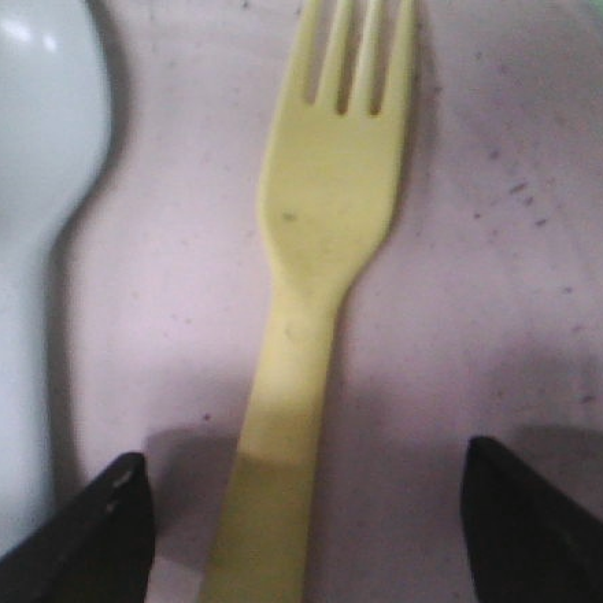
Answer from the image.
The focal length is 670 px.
(1) is the fork located at (336, 144) down or up from the plate located at (546, 304) in the frame
Solution: Up.
(2) What horizontal direction, left or right, takes the plate located at (546, 304) to the fork located at (336, 144) in this picture?
Solution: Left.
